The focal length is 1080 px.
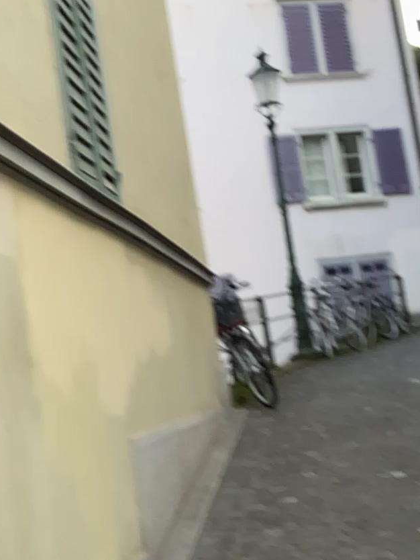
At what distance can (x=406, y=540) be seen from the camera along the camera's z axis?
4951 mm

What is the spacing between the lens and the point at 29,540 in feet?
10.7

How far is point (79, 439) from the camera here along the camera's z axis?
409cm

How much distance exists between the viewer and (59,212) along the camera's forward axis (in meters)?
4.40
